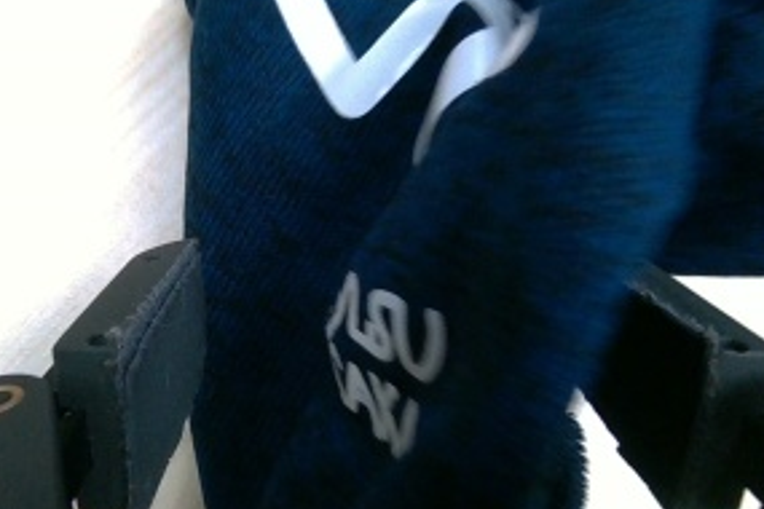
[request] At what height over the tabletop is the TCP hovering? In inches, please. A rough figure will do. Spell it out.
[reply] Two inches.
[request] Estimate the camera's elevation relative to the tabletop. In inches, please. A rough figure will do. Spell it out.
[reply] Six inches.
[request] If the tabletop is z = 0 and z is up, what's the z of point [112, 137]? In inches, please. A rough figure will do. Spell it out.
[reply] Zero inches.
